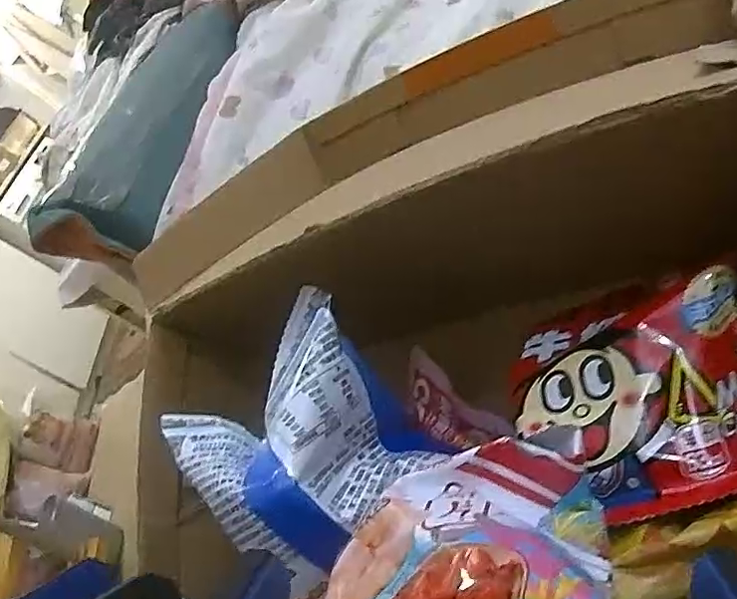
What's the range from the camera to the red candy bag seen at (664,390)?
about 6.3 in
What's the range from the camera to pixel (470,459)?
about 6.1 in
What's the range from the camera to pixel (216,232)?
about 13.6 in
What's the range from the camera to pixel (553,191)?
about 7.2 in
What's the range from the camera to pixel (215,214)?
about 13.8 in
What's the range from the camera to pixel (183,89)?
about 26.8 in
